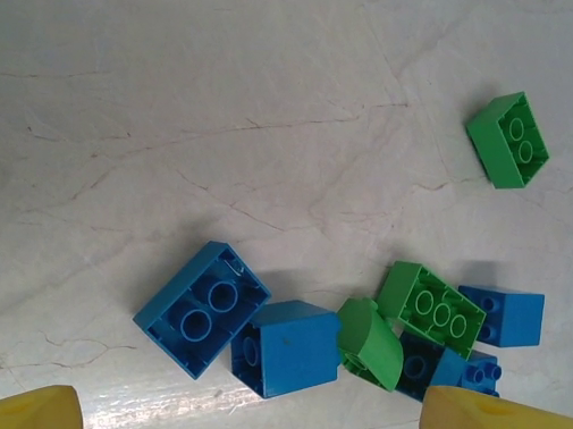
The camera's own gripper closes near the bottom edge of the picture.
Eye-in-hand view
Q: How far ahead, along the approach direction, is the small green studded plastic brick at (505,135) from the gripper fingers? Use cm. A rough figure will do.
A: 19 cm
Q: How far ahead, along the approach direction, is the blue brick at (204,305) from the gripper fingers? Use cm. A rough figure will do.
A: 9 cm
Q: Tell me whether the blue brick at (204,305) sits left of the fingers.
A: yes
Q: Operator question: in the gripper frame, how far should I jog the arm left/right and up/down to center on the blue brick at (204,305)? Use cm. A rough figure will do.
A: left: 2 cm, down: 3 cm
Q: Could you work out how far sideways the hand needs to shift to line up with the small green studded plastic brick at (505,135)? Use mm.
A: right: 152 mm
